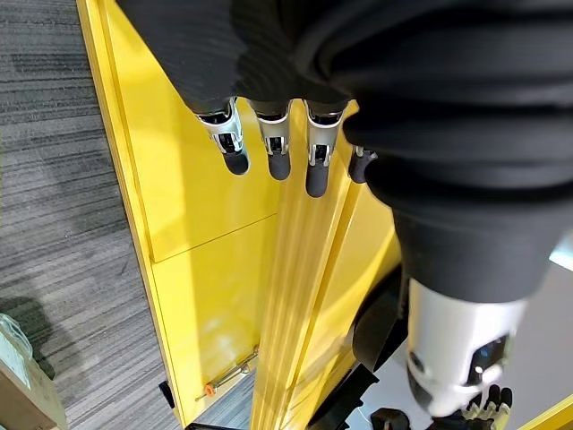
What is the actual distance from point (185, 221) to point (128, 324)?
46.6 centimetres

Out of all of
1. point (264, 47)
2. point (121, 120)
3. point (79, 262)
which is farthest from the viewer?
point (79, 262)

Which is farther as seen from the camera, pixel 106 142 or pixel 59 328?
pixel 59 328

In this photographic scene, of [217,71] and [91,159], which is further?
[91,159]

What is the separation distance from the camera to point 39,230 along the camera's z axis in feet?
1.79

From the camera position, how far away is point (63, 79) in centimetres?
46.7

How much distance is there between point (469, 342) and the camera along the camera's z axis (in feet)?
0.22

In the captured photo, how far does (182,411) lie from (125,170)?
80.6cm

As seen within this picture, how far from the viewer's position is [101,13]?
33.7cm

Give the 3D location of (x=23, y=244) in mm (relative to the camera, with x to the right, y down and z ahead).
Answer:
(-515, 25, 536)

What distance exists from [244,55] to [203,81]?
17 millimetres

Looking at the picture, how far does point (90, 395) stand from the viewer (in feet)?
2.74

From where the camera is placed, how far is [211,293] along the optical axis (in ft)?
2.35

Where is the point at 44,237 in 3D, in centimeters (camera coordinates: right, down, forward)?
(-49.3, 1.3, 55.7)

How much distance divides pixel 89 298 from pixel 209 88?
31.31 inches

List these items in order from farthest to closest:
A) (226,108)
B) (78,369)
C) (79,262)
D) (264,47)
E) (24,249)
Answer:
(78,369) > (79,262) > (24,249) > (226,108) > (264,47)

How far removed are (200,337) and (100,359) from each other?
30.2 cm

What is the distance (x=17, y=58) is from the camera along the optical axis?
41.6cm

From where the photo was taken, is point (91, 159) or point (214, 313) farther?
point (214, 313)

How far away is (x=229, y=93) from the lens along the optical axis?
3.29 inches

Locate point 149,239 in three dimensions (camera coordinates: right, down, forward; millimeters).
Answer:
(-262, 16, 513)

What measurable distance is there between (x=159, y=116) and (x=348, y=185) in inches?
15.14

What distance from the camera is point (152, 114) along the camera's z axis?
0.42 metres
